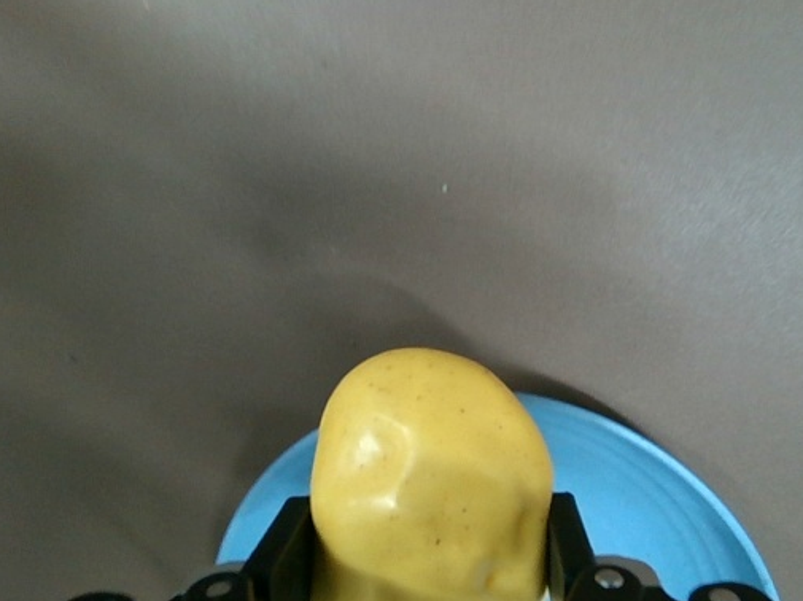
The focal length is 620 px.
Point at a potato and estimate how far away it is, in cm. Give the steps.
Location: (428, 507)
Opposite edges: (312, 513), (547, 516)
Span in pixels = √((547 − 312)² + (516 − 513)²) = 235 px
Actual span ≈ 5.2 cm
Distance = focal length × actual span / span in pixels = 620 × 5.2 / 235 = 13.7 cm
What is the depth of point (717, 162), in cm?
19.1
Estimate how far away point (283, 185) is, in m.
0.21
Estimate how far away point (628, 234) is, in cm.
19.8
